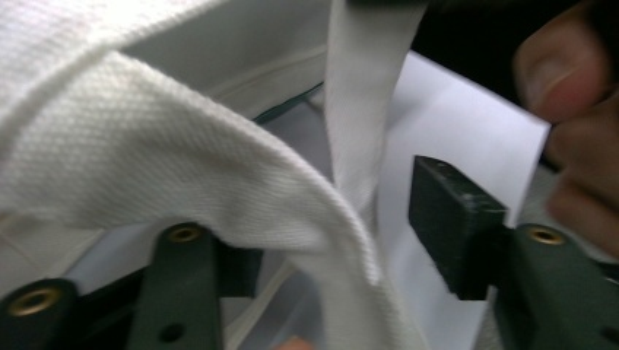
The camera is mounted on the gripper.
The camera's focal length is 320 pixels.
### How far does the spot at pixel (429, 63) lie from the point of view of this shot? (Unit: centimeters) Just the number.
28.3

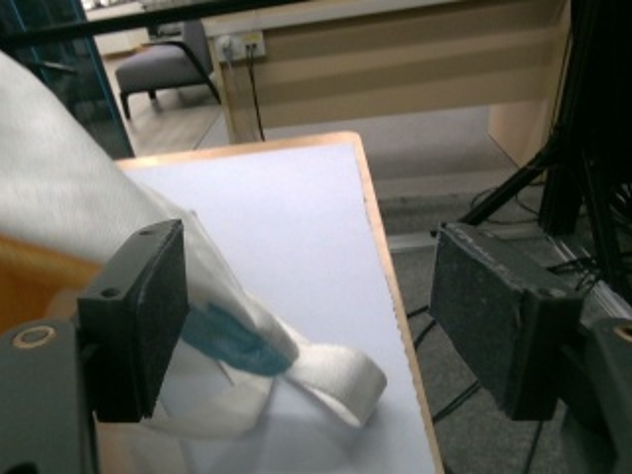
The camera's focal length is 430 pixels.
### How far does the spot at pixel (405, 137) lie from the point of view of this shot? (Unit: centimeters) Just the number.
231.9

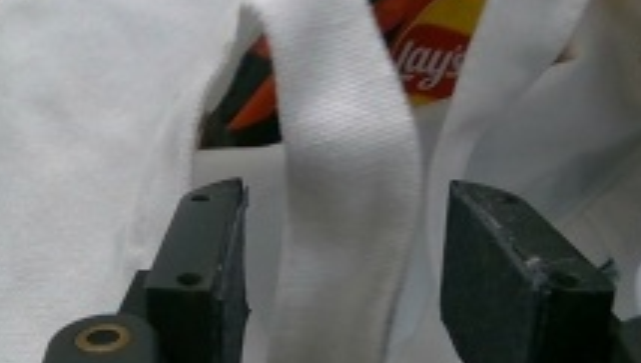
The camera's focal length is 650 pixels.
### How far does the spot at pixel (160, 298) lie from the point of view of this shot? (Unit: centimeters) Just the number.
7.4

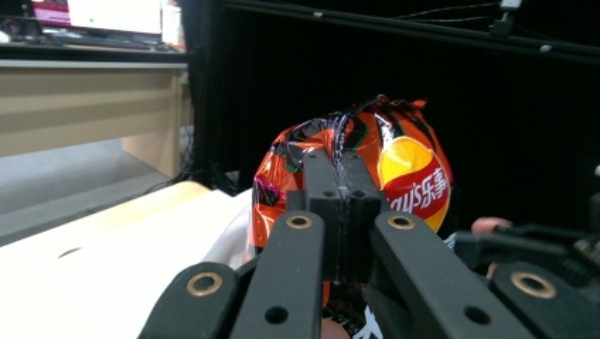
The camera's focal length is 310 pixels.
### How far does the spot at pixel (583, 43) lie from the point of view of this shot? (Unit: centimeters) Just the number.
79.6

